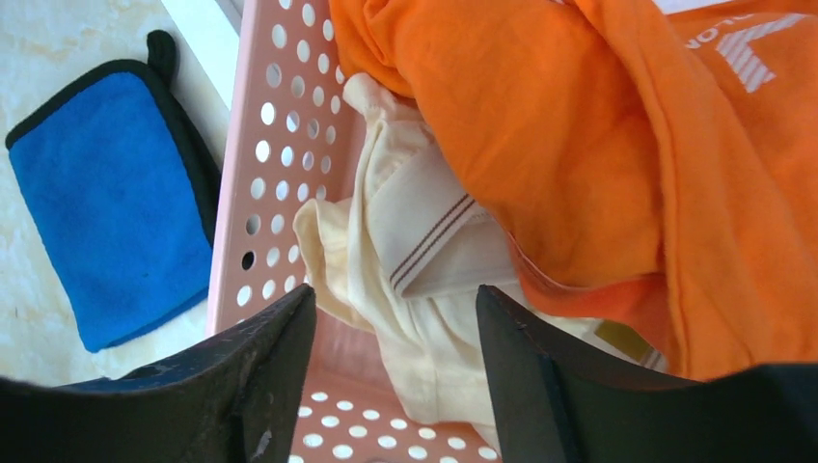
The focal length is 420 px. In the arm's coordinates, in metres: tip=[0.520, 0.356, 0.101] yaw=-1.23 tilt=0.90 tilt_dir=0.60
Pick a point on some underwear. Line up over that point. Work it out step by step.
Underwear: at (416, 260)
Where the gripper would land: (414, 284)
Offset right in the picture ≈ 0.001 m
Offset up in the picture ≈ 0.009 m
Picture right, in the arm's axes = (cos(yaw), sin(yaw)) = (cos(-1.23), sin(-1.23)) = (0.334, -0.942)
Picture up, in the arm's axes = (-sin(yaw), cos(yaw)) = (0.942, 0.334)
Move = offset right * picture right + offset up * picture up = 0.001 * (0.334, -0.942) + 0.009 * (0.942, 0.334) = (0.009, 0.002) m
Target = tip + move = (0.520, 0.356) + (0.009, 0.002) = (0.529, 0.358) m
Length of the move = sqrt(0.009^2 + 0.002^2) = 0.009 m
Already lined up (within 0.02 m)? 0.009 < 0.02, so yes
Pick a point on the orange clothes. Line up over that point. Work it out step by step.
Orange clothes: at (579, 146)
Where the gripper would land: (414, 284)
Offset right in the picture ≈ 0.060 m
Offset up in the picture ≈ 0.051 m
Picture right, in the arm's axes = (cos(yaw), sin(yaw)) = (cos(-1.23), sin(-1.23)) = (0.334, -0.942)
Picture up, in the arm's axes = (-sin(yaw), cos(yaw)) = (0.942, 0.334)
Move = offset right * picture right + offset up * picture up = 0.060 * (0.334, -0.942) + 0.051 * (0.942, 0.334) = (0.068, -0.039) m
Target = tip + move = (0.520, 0.356) + (0.068, -0.039) = (0.588, 0.317) m
Length of the move = sqrt(0.068^2 + (-0.039)^2) = 0.078 m
Already lined up (within 0.02 m)? 0.078 >= 0.02, so no
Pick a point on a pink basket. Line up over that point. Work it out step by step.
Pink basket: at (260, 192)
Where the gripper would land: (414, 284)
Offset right in the picture ≈ -0.059 m
Offset up in the picture ≈ 0.036 m
Picture right, in the arm's axes = (cos(yaw), sin(yaw)) = (cos(-1.23), sin(-1.23)) = (0.334, -0.942)
Picture up, in the arm's axes = (-sin(yaw), cos(yaw)) = (0.942, 0.334)
Move = offset right * picture right + offset up * picture up = -0.059 * (0.334, -0.942) + 0.036 * (0.942, 0.334) = (0.014, 0.068) m
Target = tip + move = (0.520, 0.356) + (0.014, 0.068) = (0.534, 0.424) m
Length of the move = sqrt(0.014^2 + 0.068^2) = 0.069 m
Already lined up (within 0.02 m)? 0.069 >= 0.02, so no
